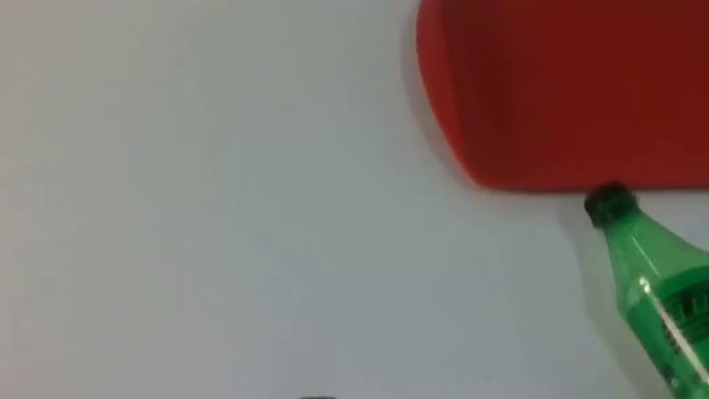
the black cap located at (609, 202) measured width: 3.0 centimeters
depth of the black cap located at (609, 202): 52.6 centimeters
